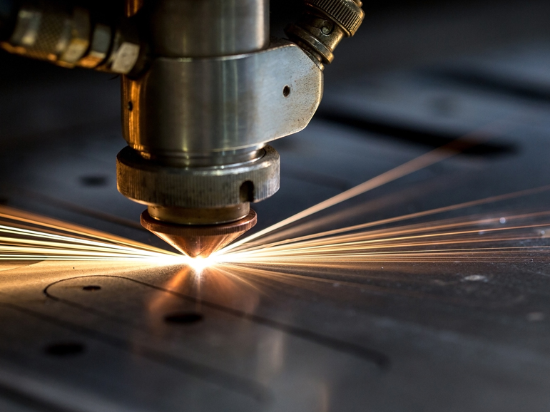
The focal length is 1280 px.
Q1. Tell me the distance from the camera to the spot at pixel (123, 266). A rough figure will do.
A1. 14 inches

Q2. depth of the laser nozzle
A rough figure will do.
A2. 13 inches

Q3. what depth is the knurled metal collar at (198, 181) at
A rough figure will do.
A3. 13 inches

Q4. Find the depth of the drilled hole in metal at (183, 318). A rough figure will do.
A4. 13 inches

Q5. Give me the direct distance from the knurled metal collar at (198, 181) to the spot at pixel (69, 338). A rough figure will do.
A5. 2 inches

Q6. How far off is the spot at pixel (69, 338) from whoever took this picture? A rough figure will do.
A6. 12 inches

Q7. Has the spot at pixel (259, 178) got more than 23 inches of space between it and the camera?
A7. no

Q8. Measure the straight-line distance from the drilled hole in metal at (183, 318) to the laser nozzle at (198, 234). A rough figure will do.
A8. 1 inch

